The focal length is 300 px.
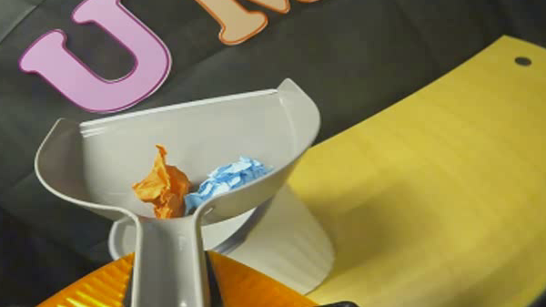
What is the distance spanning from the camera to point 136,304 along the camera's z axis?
0.248ft

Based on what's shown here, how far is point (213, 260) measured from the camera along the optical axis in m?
0.115

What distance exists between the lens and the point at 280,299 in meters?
0.091

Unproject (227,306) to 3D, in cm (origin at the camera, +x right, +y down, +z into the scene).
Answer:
(-1.1, 5.6, 8.2)

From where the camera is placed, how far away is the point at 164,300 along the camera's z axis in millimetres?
84

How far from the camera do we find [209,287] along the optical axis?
9.6cm

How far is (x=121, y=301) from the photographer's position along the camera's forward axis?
0.243 feet

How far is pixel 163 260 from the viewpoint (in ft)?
0.318

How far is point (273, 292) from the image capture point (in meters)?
0.095

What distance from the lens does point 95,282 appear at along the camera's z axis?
0.081 metres
